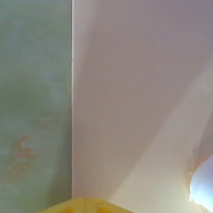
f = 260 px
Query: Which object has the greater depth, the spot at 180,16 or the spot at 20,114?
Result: The spot at 180,16
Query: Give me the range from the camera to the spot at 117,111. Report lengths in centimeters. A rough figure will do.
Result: Approximately 10 cm
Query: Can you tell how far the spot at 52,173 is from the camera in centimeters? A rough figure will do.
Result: Approximately 9 cm
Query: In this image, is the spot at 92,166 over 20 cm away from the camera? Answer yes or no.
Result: No
